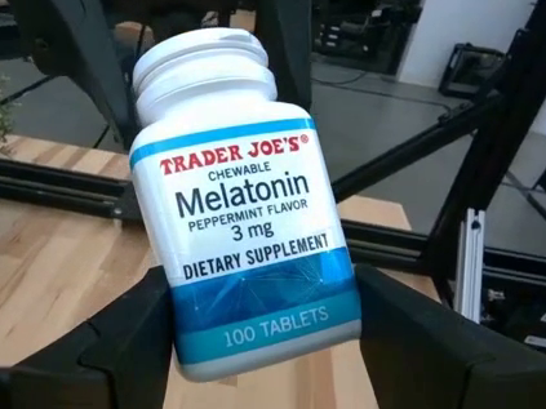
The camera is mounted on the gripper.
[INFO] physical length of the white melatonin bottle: 85mm.
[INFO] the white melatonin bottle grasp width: 46mm.
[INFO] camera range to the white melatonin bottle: 97mm.
